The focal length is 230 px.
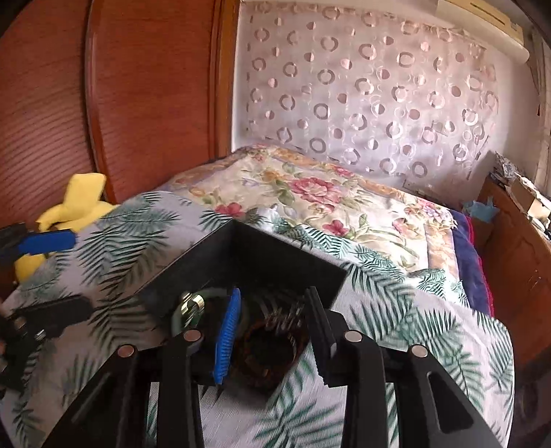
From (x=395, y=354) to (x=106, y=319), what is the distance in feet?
0.831

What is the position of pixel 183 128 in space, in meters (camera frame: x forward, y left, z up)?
(1.004, 0.464, 0.494)

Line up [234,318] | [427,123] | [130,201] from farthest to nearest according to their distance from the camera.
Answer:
1. [427,123]
2. [130,201]
3. [234,318]

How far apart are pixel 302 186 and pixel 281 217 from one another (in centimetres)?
31.3

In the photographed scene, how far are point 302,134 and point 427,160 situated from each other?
1141 millimetres

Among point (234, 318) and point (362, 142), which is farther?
point (362, 142)

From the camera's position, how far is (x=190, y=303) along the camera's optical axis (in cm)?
18.8

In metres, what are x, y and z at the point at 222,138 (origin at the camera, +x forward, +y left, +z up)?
(1.333, 0.336, 0.548)

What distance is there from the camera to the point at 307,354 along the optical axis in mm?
171

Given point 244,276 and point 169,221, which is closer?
point 244,276

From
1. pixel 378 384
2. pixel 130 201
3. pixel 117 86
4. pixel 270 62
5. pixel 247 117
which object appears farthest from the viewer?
pixel 247 117

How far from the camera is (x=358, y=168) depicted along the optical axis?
187.6cm

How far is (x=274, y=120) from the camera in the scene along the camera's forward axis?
1970 mm

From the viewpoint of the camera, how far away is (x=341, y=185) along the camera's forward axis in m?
1.133

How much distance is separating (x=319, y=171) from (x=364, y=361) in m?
1.241

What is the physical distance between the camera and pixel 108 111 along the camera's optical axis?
1.937 ft

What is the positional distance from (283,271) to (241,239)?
0.176 ft

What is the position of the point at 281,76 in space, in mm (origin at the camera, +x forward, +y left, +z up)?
(1712, -56, 1331)

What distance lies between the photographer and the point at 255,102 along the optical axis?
194.6 centimetres

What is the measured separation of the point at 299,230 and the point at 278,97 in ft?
5.489

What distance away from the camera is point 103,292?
0.644 ft

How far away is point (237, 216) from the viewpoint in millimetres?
797
